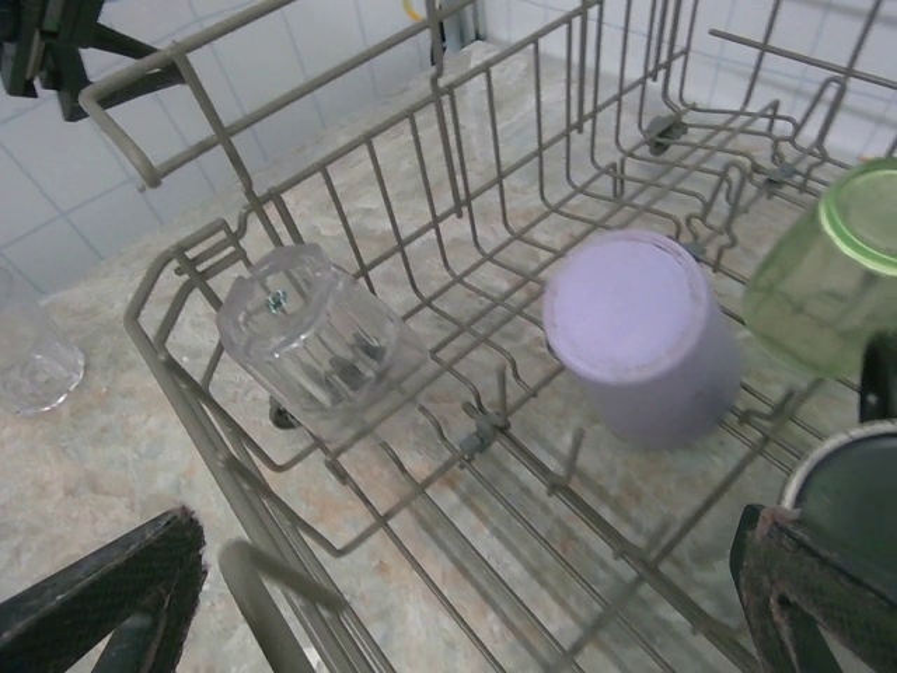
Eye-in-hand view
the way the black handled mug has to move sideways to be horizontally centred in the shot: left.
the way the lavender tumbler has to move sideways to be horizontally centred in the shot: left.
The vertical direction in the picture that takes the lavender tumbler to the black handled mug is down.
